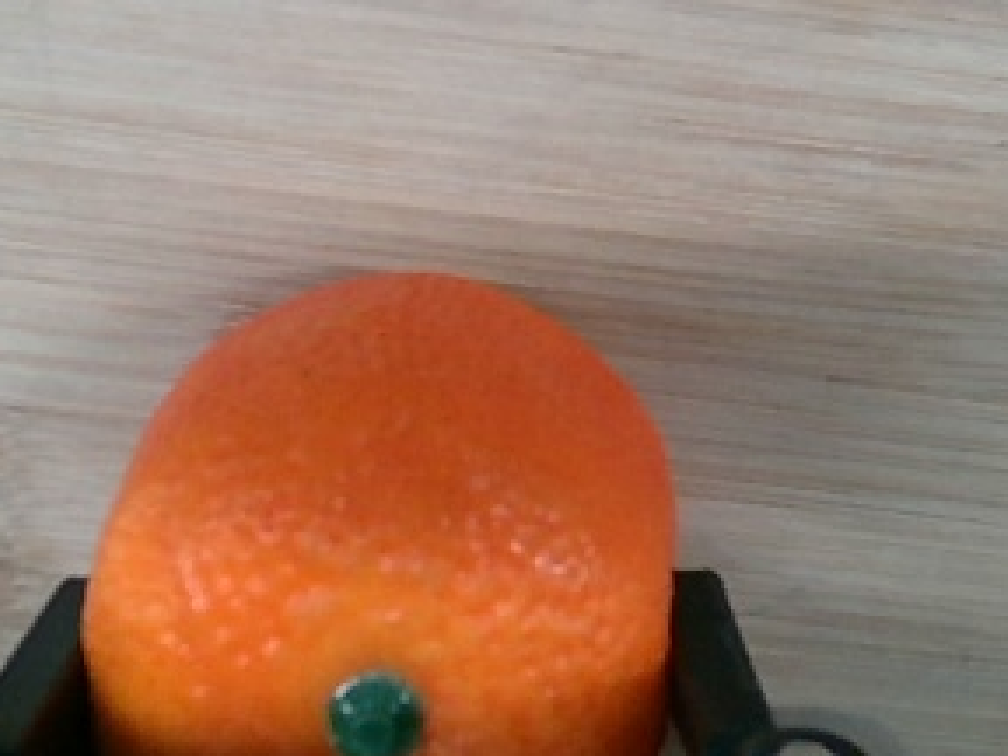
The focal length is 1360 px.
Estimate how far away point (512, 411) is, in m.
0.14
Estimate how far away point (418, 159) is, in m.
0.17
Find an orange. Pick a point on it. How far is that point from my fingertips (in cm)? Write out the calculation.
Where the fingertips would meet: at (394, 695), depth ~ 16.4 cm
Orange: at (379, 624), depth ~ 12.3 cm
Forward = object depth - fingertip depth = 12.3 - 16.4 = -4.1 cm
Right of the fingertips ~ 0.1 cm
Down from the fingertips ~ -2.2 cm
Total distance = sqrt(forward**2 + right**2 + down**2) = sqrt((-4.1)**2 + 0.1**2 + (-2.2)**2) = 4.7 cm
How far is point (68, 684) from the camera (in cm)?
13.6
